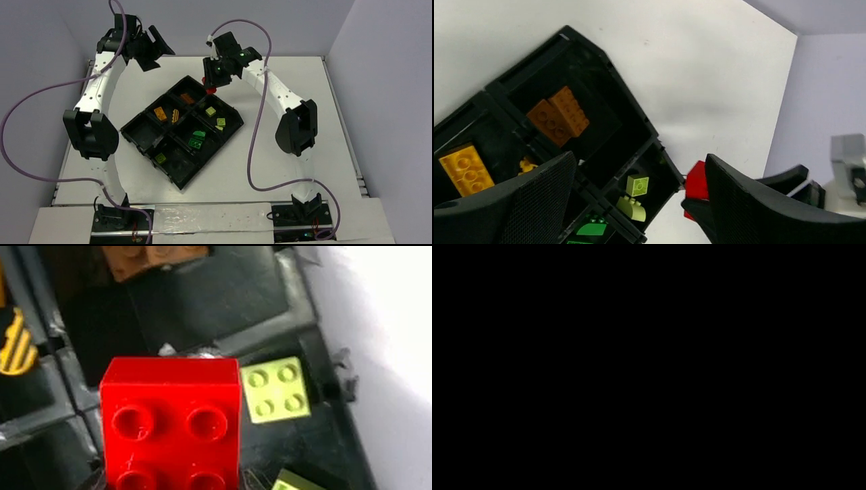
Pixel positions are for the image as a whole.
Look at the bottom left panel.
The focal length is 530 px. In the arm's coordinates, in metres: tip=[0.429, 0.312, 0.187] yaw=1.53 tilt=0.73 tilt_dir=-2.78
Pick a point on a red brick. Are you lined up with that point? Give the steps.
Red brick: pixel (170, 478)
Where the gripper would land if it went straight down: (174, 480)
Gap right in the picture ~ 0.005 m
Gap up in the picture ~ 0.005 m
Picture right, in the arm's axes = (cos(yaw), sin(yaw)) = (cos(1.53), sin(1.53)) = (0.041, 0.999)
Picture up, in the arm's axes = (-sin(yaw), cos(yaw)) = (-0.999, 0.041)
Move = gap right * picture right + gap up * picture up = 0.005 * (0.041, 0.999) + 0.005 * (-0.999, 0.041) = (-0.005, 0.005) m
Goal = tip + move = (0.429, 0.312) + (-0.005, 0.005) = (0.424, 0.317) m
Length of the move = sqrt((-0.005)**2 + 0.005**2) = 0.007 m
Lined up (within 0.02 m)? 0.007 < 0.02, so yes
